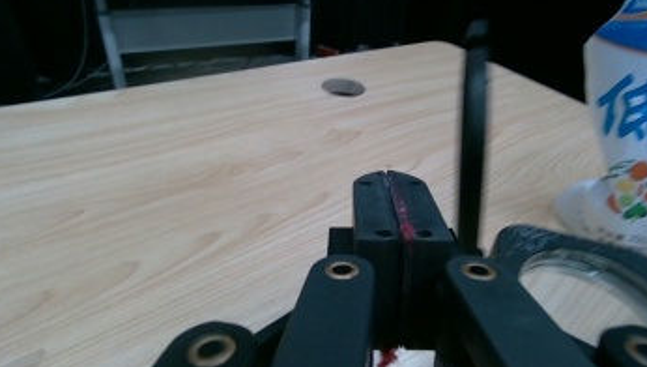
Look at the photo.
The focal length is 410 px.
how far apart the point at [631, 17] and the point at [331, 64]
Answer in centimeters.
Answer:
~33.7 centimetres
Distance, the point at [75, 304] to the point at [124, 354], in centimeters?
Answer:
roughly 4.4 centimetres
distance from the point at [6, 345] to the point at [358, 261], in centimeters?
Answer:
Somewhere around 20.8 centimetres.
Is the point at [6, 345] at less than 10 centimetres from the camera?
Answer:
no
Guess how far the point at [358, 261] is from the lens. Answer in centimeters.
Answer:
I'd estimate 7.4 centimetres.
